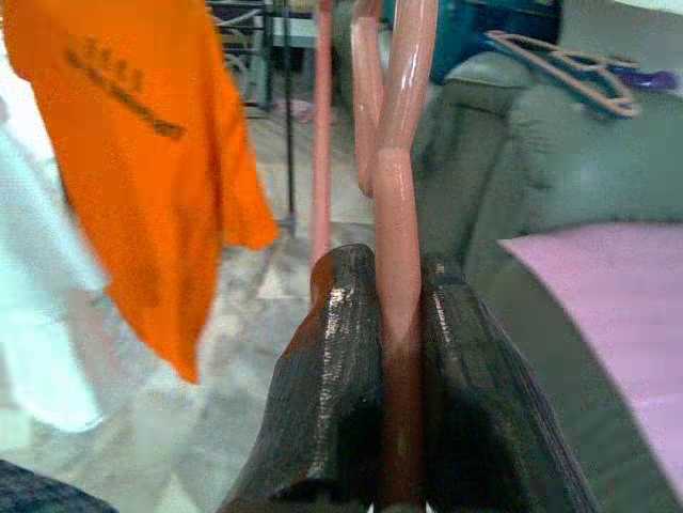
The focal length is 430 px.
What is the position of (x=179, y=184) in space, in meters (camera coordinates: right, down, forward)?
(-0.201, -0.084, 0.530)

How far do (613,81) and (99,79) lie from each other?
0.70 m

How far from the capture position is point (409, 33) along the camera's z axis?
0.08 m

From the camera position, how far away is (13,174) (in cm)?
43.8

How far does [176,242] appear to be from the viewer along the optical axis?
1.907 ft

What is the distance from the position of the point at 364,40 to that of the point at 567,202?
55.6cm

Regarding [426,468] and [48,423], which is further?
[48,423]

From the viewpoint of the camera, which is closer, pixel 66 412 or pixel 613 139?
pixel 613 139

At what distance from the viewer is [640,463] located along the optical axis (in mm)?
450

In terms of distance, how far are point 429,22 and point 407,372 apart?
6.3 centimetres

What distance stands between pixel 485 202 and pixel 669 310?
1.207ft

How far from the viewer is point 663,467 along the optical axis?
424mm

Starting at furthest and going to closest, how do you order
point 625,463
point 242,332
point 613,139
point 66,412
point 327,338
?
point 242,332, point 66,412, point 613,139, point 625,463, point 327,338

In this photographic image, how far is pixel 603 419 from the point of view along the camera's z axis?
1.619 feet

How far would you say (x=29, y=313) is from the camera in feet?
1.82

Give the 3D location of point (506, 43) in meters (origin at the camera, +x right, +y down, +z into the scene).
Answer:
(0.292, -0.372, 0.763)

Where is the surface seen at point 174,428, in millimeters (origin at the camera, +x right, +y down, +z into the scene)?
(-322, 336, 821)

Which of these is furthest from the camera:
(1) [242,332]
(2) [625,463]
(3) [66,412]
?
(1) [242,332]

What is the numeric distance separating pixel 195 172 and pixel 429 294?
49.3 cm

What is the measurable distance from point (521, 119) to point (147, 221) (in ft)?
1.83

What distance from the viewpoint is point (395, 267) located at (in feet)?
0.25

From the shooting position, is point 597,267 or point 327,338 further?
point 597,267

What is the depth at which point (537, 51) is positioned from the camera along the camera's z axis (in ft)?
2.45
